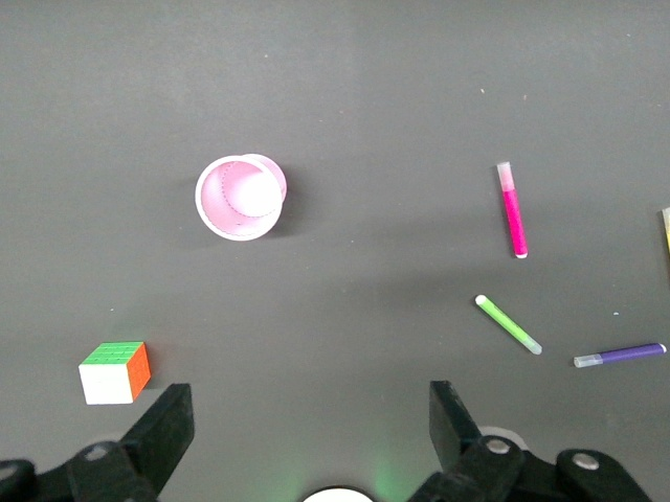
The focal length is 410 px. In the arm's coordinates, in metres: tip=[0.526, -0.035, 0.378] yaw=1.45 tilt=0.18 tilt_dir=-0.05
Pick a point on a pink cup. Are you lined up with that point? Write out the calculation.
Pink cup: at (242, 198)
Going straight down, the gripper lands at: (326, 225)
Gap right in the image ≈ -0.106 m
Gap up in the image ≈ 0.040 m
Image right, in the arm's axes = (cos(yaw), sin(yaw)) = (cos(1.45), sin(1.45)) = (0.121, 0.993)
Image up, in the arm's axes = (-sin(yaw), cos(yaw)) = (-0.993, 0.121)
Move = gap right * image right + gap up * image up = -0.106 * (0.121, 0.993) + 0.040 * (-0.993, 0.121) = (-0.053, -0.100) m
Target = tip + move = (0.526, -0.035) + (-0.053, -0.100) = (0.473, -0.135) m
Length of the move = sqrt((-0.053)^2 + (-0.100)^2) = 0.113 m
Lined up (within 0.02 m)? 0.113 >= 0.02, so no
